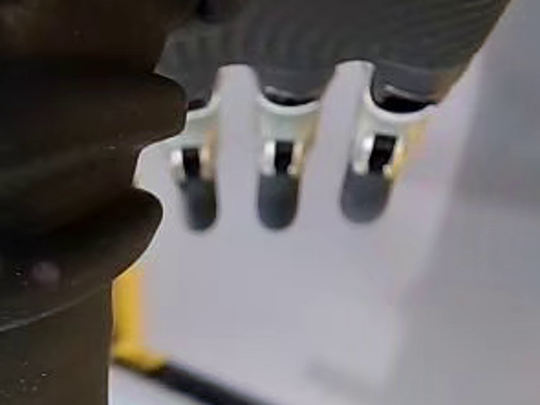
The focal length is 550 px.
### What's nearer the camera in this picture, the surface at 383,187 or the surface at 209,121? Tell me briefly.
The surface at 209,121, by the look of it.

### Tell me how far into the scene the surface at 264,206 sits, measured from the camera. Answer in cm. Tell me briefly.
Around 19.1 centimetres.

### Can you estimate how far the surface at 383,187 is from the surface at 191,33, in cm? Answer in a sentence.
My estimate is 11.0 centimetres.

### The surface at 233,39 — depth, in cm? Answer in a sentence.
That's 9.1 centimetres.

